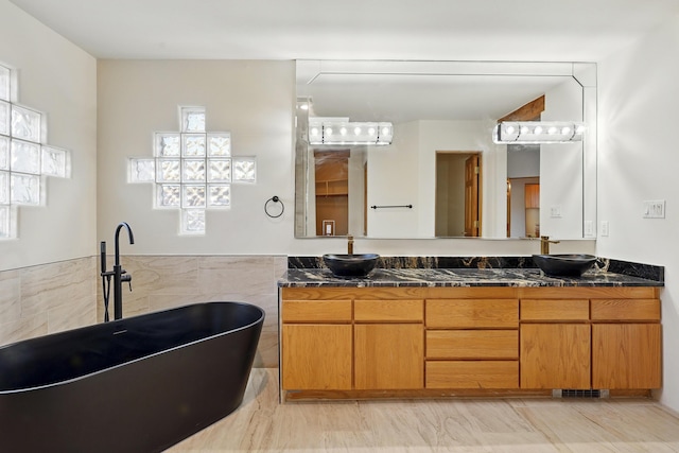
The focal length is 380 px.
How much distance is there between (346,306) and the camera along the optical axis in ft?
8.39

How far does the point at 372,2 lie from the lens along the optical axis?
2260 millimetres

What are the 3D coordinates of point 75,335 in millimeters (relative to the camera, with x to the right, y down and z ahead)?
(-1556, 645, 2223)

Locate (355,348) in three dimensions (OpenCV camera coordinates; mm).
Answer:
(111, 827, 2553)

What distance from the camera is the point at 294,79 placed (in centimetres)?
313

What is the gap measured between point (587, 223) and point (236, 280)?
2982mm

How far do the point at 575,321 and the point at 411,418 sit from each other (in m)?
1.30

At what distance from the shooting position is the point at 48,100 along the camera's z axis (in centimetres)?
261

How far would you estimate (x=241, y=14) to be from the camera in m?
2.40

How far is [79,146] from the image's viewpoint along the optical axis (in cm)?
290

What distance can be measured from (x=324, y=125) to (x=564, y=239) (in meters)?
2.23

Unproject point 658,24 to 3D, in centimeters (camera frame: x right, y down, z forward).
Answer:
(214, -135, 253)

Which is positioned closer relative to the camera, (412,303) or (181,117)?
(412,303)

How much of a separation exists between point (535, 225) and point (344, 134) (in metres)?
1.78

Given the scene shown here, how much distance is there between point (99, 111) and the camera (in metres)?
3.09

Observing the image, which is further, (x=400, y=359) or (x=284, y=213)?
(x=284, y=213)

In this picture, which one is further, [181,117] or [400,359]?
[181,117]

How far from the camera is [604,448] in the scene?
6.87 feet

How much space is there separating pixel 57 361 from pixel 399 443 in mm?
2003

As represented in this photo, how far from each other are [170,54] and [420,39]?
196 centimetres

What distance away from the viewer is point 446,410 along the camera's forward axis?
252 centimetres
